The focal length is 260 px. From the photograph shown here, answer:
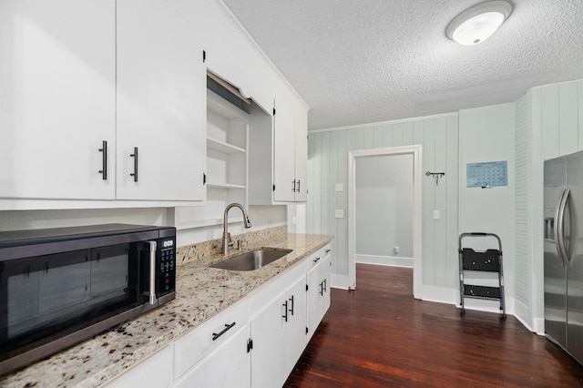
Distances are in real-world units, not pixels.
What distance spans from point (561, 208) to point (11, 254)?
326 centimetres

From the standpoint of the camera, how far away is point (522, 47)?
1882mm

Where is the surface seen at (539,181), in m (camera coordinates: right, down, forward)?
(2.49, -0.12, 2.60)

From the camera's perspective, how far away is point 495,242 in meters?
3.10

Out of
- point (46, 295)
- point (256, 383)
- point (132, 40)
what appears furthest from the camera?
point (256, 383)

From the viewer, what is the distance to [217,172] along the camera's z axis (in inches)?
83.0

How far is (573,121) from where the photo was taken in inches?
98.5

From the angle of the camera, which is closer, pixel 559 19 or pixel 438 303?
pixel 559 19

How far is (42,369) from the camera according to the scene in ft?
2.04

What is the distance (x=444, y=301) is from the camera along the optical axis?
337 centimetres

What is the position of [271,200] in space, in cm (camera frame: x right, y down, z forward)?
(-17, 6, 224)

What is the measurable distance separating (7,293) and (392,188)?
5.47 meters

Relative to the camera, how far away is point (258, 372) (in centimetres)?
138

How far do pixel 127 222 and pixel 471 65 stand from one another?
2736 millimetres

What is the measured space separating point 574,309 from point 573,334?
0.21 m

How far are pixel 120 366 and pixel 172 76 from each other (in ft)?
3.66

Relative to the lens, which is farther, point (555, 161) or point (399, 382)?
point (555, 161)

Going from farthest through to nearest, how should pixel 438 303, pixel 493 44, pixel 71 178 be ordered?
pixel 438 303 → pixel 493 44 → pixel 71 178

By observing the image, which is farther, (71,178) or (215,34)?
(215,34)

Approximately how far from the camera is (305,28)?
1.70 m

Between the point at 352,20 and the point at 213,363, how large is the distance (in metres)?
1.99

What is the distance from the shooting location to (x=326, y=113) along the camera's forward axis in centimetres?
333

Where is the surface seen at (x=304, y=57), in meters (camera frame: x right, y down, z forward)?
(0.10, -1.07, 2.04)
